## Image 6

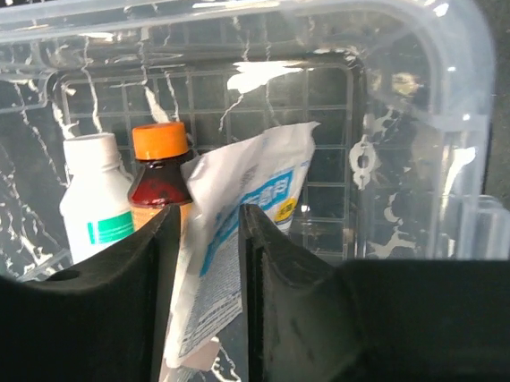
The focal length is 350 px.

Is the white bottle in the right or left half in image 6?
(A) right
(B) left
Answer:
(B)
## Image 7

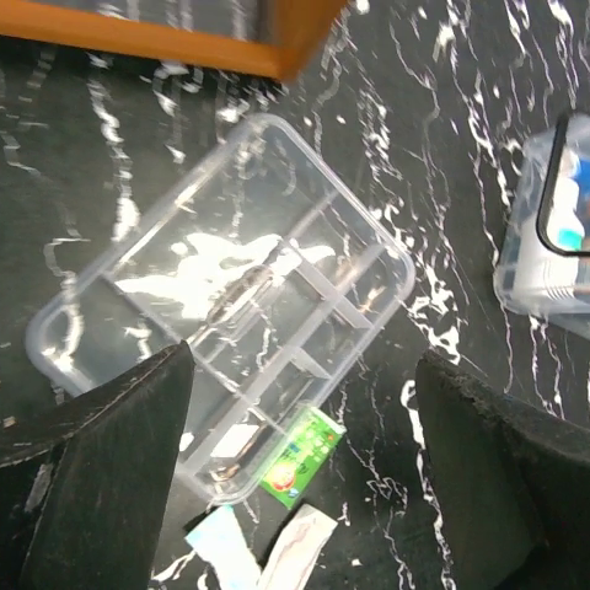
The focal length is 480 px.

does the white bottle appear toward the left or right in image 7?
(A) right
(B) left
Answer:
(A)
